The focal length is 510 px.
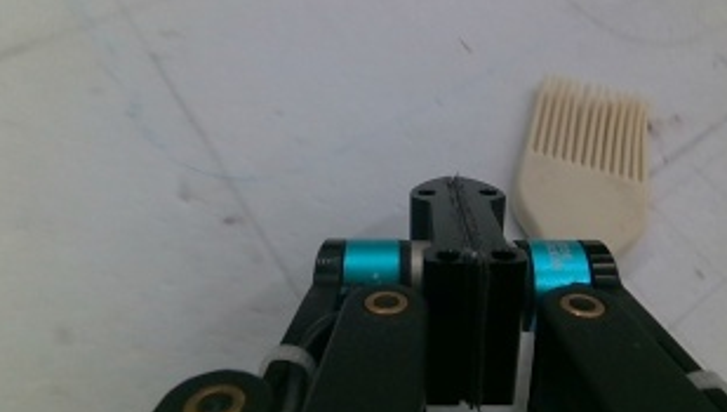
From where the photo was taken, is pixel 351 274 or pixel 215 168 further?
pixel 215 168

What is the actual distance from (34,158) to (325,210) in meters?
0.075

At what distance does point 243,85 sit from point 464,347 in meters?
0.101

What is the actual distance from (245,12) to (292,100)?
0.038 m

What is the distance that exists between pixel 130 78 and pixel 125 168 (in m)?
0.030

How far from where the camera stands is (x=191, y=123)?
139 mm

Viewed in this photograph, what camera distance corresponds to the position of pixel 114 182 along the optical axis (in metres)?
0.131

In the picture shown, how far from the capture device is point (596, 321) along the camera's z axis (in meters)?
0.065

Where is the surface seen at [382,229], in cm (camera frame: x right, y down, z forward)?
(0.5, 0.6, 12.4)

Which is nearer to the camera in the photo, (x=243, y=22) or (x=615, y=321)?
(x=615, y=321)

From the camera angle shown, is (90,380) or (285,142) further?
(285,142)

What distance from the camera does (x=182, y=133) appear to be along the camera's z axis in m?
0.137

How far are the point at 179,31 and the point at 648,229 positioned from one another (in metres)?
0.142

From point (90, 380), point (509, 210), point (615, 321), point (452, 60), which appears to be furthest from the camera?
point (452, 60)

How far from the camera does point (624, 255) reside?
121 millimetres

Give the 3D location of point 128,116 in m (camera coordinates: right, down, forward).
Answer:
(-0.062, -0.024, 0.140)

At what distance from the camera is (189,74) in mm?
147

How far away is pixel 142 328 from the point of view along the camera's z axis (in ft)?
0.372

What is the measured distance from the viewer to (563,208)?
0.414 ft

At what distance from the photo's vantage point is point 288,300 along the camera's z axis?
116 mm

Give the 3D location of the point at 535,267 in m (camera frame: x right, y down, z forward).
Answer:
(0.027, 0.010, 0.080)

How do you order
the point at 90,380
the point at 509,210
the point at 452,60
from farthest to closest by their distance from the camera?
the point at 452,60, the point at 509,210, the point at 90,380

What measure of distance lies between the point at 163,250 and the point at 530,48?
0.388 feet
